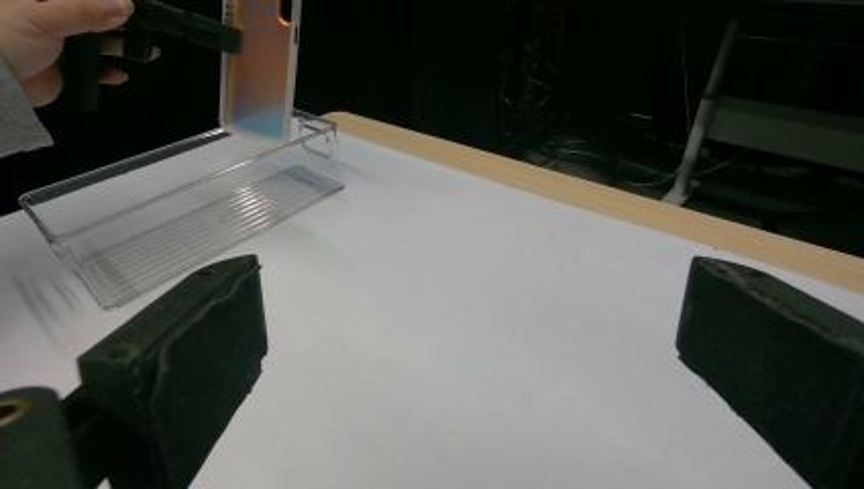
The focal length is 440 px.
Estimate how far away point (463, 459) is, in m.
0.240
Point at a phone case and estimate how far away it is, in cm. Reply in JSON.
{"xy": [255, 106], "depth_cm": 42.4}
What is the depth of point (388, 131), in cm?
66.9
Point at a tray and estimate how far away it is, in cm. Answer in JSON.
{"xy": [247, 180], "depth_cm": 51.3}
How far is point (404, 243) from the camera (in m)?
0.403
